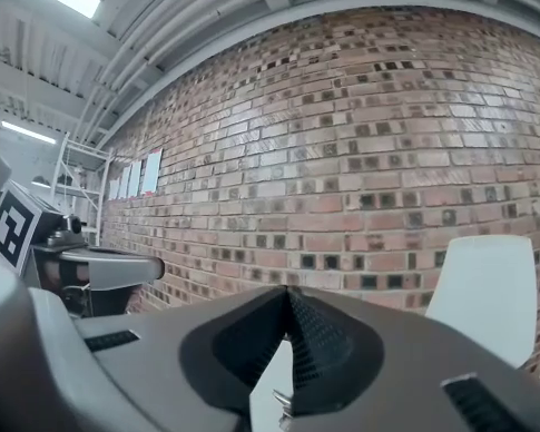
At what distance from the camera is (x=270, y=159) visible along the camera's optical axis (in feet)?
1.933

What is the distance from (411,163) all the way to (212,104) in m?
0.945

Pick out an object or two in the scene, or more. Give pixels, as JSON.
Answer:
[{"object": "clip", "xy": [282, 403]}]

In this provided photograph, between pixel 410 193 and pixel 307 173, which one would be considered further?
pixel 307 173

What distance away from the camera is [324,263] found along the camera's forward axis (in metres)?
0.485

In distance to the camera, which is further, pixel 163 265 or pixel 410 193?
pixel 410 193

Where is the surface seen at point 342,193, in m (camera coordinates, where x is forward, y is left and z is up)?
(0.474, -0.218, 0.067)

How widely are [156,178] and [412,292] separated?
131.0 centimetres

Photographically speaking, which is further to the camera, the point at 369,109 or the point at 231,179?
the point at 231,179

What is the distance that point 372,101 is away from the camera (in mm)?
432

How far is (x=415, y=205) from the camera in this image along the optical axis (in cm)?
37.4

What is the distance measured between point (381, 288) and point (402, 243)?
144mm

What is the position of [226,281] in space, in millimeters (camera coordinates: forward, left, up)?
(640, 171, -254)

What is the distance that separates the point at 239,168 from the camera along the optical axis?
646 mm

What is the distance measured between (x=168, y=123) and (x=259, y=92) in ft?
2.365

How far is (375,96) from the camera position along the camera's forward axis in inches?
16.76

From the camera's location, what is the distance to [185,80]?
96.3 centimetres

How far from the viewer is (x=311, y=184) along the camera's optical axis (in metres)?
0.517
